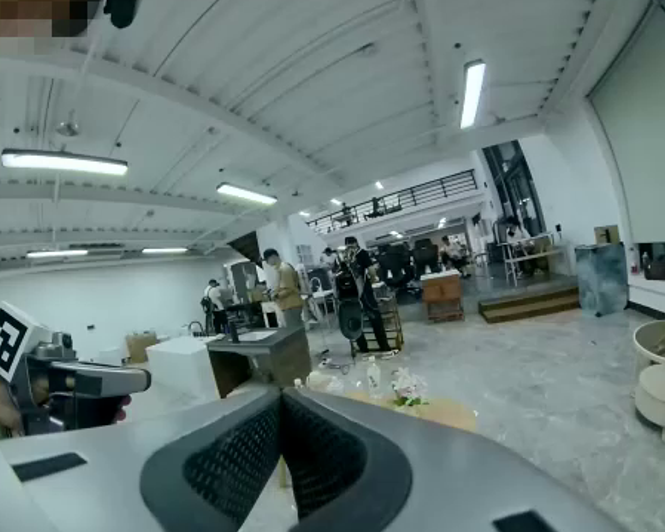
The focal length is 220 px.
The distance from the camera to the point at (x=378, y=393) comes out to 1.09 m.
The real-world distance between the point at (x=154, y=108) and the point at (x=378, y=393) is approximately 2.74 m.
Of the point at (x=89, y=346) and the point at (x=265, y=343), the more distant from the viewpoint is the point at (x=89, y=346).
